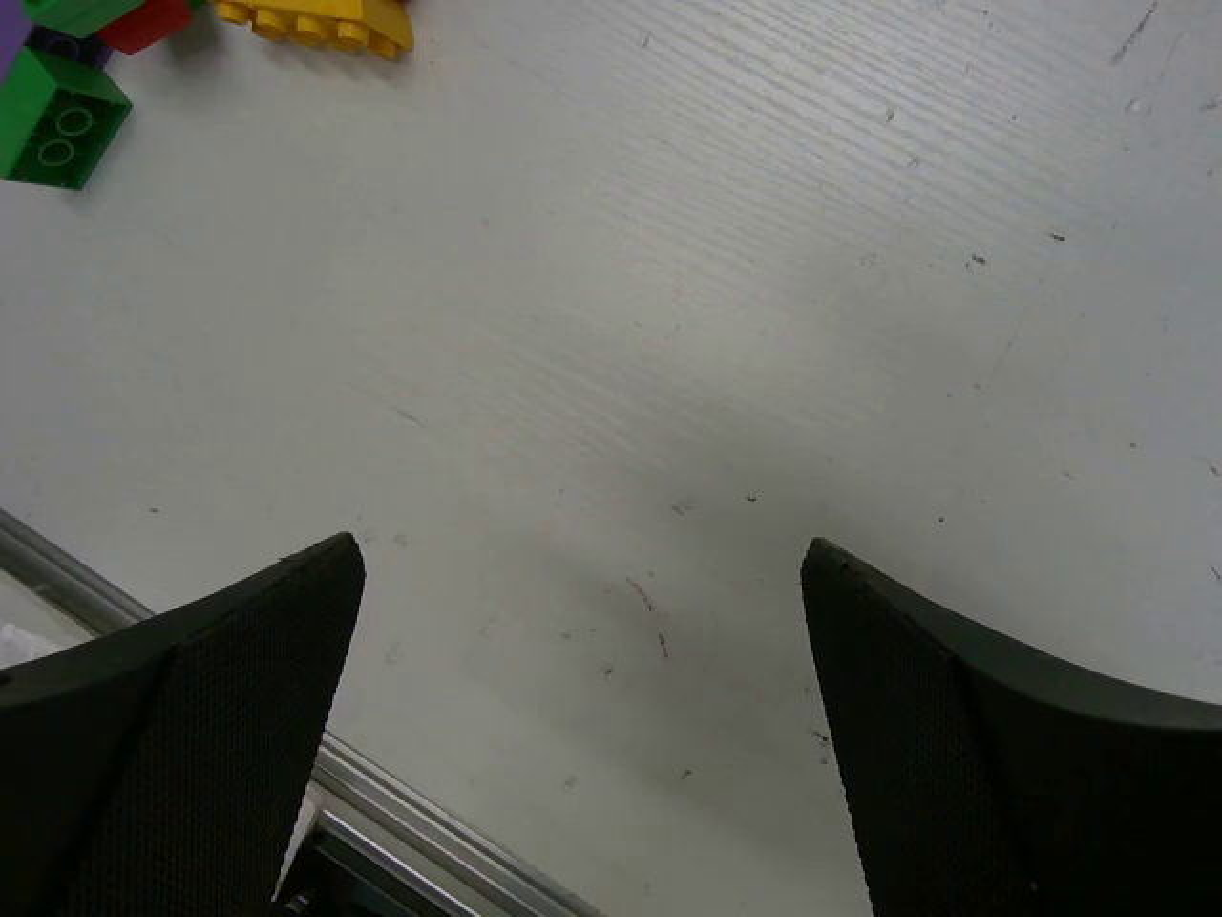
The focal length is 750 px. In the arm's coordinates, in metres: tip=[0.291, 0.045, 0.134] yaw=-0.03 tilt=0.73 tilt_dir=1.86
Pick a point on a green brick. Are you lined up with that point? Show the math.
Green brick: at (65, 109)
Where the gripper would land if it went straight down: (690, 450)
Error right in the picture ~ -0.239 m
Error up in the picture ~ 0.124 m
Picture right, in the arm's axes = (cos(yaw), sin(yaw)) = (cos(-0.03), sin(-0.03)) = (1.000, -0.030)
Picture up, in the arm's axes = (-sin(yaw), cos(yaw)) = (0.030, 1.000)
Move = error right * picture right + error up * picture up = -0.239 * (1.000, -0.030) + 0.124 * (0.030, 1.000) = (-0.235, 0.131) m
New position = tip + move = (0.291, 0.045) + (-0.235, 0.131) = (0.056, 0.176) m
Length of the move = sqrt((-0.235)**2 + 0.131**2) = 0.269 m
Lined up (within 0.02 m)? 0.269 >= 0.02, so no
